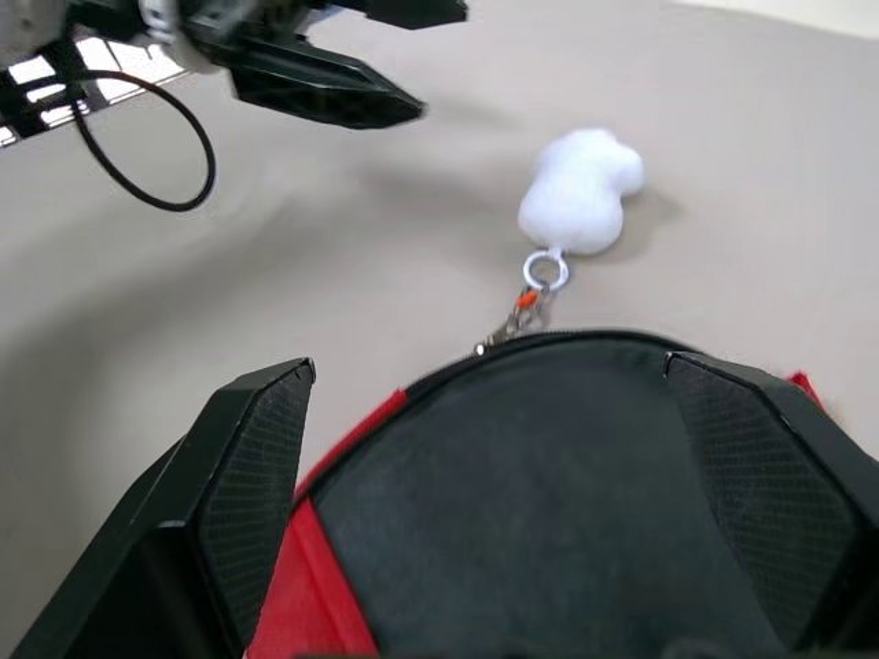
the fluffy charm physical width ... 5 cm
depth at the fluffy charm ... 27 cm
